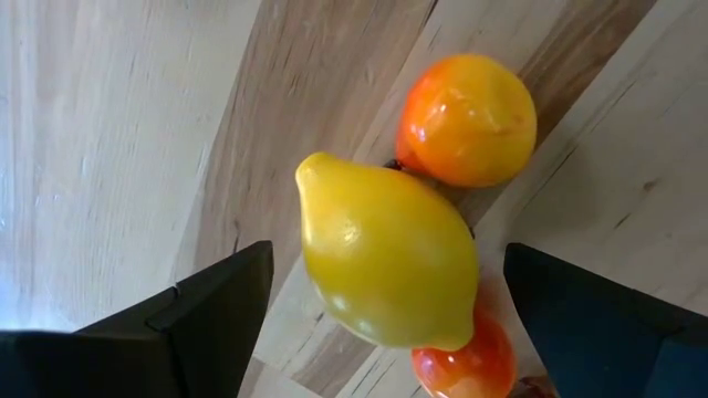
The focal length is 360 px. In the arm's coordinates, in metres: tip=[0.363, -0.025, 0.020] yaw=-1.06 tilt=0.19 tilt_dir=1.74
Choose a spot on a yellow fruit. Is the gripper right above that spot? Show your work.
Yellow fruit: at (389, 250)
Where the gripper would land: (389, 264)
Error right in the picture: about 0.002 m
Error up in the picture: about 0.015 m
Picture right, in the arm's axes = (cos(yaw), sin(yaw)) = (cos(-1.06), sin(-1.06)) = (0.489, -0.872)
Picture up, in the arm's axes = (-sin(yaw), cos(yaw)) = (0.872, 0.489)
Move = error right * picture right + error up * picture up = 0.002 * (0.489, -0.872) + 0.015 * (0.872, 0.489) = (0.014, 0.006) m
Goal = tip + move = (0.363, -0.025) + (0.014, 0.006) = (0.377, -0.019) m
Length of the move = sqrt(0.014^2 + 0.006^2) = 0.015 m
Lined up (within 0.02 m)? 0.015 < 0.02, so yes
